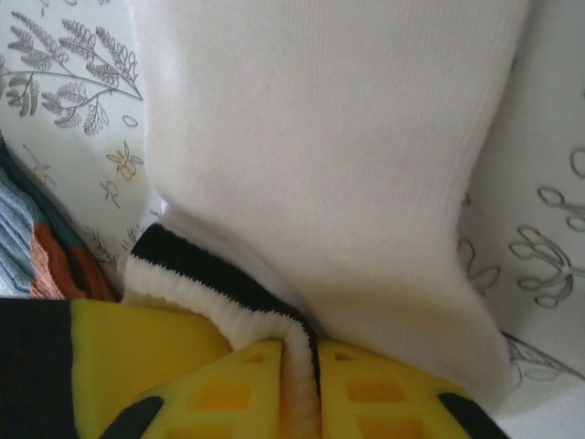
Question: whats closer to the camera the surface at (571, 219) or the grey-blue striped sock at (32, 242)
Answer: That's the surface at (571, 219).

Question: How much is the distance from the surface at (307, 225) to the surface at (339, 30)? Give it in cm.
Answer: Around 4.0 centimetres, point to point.

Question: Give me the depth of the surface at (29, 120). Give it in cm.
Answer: I'd estimate 13.8 centimetres.

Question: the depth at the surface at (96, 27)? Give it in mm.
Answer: Depth: 98 millimetres.

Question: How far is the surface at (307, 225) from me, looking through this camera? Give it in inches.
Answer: 3.2 inches.

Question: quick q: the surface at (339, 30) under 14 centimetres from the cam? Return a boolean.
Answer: true

